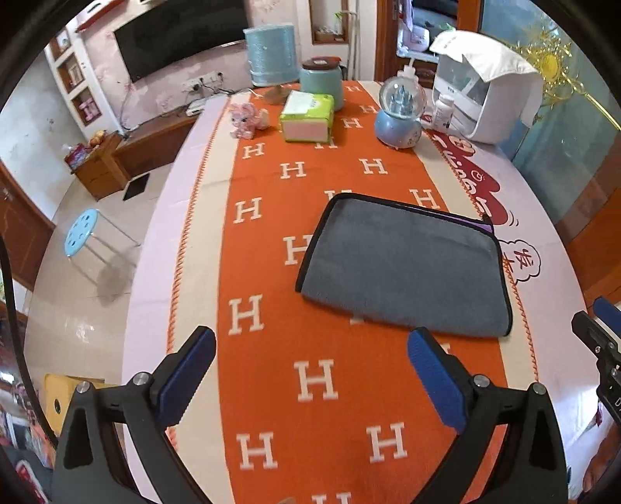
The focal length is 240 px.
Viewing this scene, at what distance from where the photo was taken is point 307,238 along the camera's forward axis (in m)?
0.34

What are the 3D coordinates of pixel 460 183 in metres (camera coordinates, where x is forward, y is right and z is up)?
(0.389, 0.303, 0.159)

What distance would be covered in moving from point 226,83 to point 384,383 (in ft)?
7.46

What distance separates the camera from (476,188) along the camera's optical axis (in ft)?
1.27

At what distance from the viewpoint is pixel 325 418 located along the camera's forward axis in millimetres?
227

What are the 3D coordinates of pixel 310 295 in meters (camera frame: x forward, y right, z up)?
(0.279, 0.002, -0.039)

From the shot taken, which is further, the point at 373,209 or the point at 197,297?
the point at 373,209

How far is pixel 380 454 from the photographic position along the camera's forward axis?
198 millimetres

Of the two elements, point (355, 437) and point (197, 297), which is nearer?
point (355, 437)

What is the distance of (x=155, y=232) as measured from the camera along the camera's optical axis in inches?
14.89

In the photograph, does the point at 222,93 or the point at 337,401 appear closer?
the point at 337,401

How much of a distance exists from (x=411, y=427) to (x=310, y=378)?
0.14 m

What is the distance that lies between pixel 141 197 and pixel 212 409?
1.99 metres

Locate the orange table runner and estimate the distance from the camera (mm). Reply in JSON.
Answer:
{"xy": [311, 388], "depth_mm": 246}

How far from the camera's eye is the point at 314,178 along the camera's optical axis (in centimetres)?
40.6

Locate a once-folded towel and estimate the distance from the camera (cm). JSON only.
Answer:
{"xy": [404, 268], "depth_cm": 29.6}

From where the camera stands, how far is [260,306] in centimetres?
29.9

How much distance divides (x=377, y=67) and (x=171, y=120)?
1646mm

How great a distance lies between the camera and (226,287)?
1.033 feet
